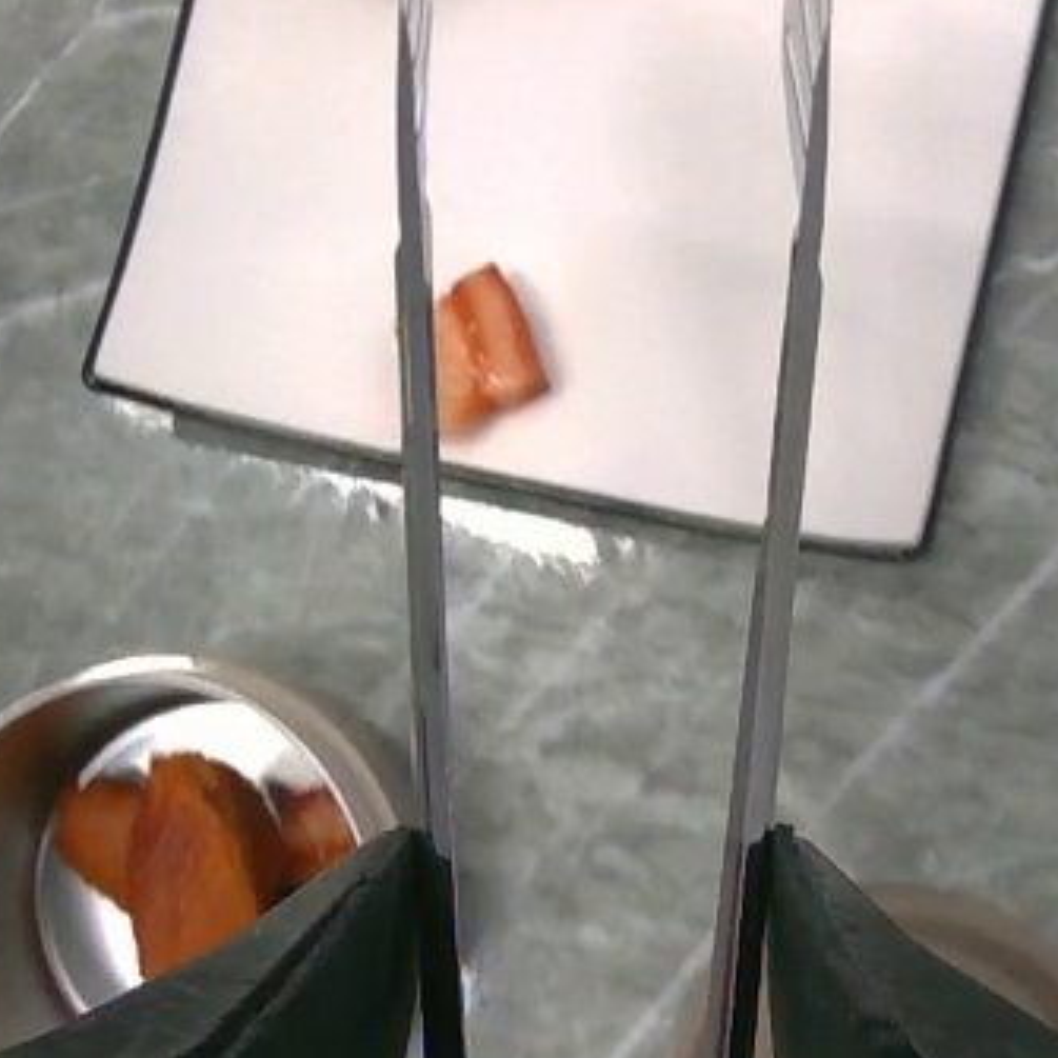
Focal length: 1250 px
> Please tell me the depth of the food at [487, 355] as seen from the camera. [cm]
30 cm
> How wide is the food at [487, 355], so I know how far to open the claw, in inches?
1 in
